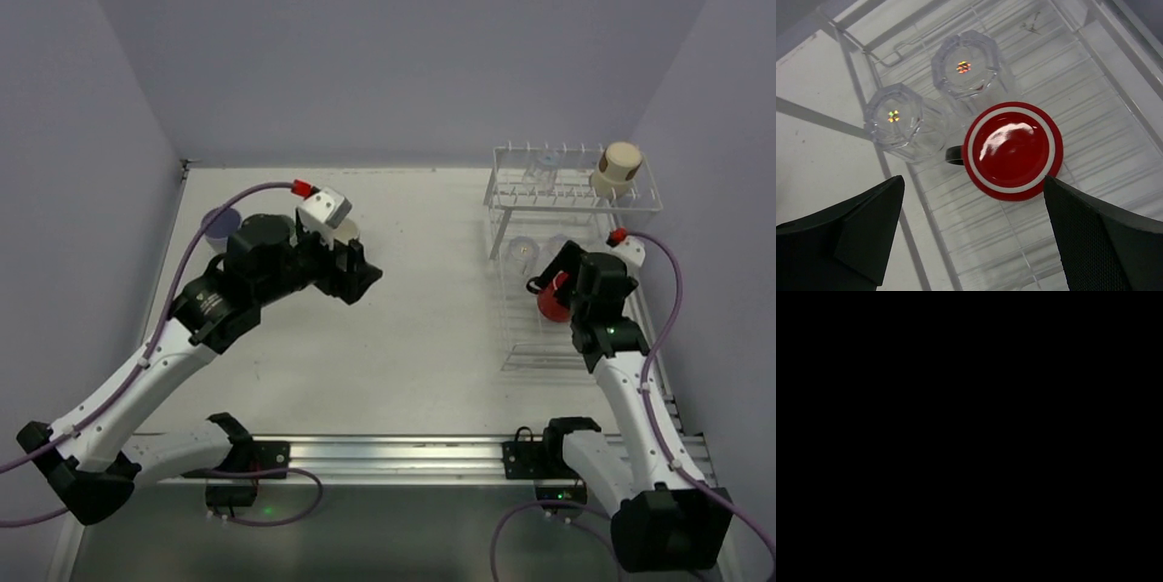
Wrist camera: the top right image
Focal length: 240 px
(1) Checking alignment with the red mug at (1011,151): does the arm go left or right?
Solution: right
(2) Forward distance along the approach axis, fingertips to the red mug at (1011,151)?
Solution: 1.5 inches
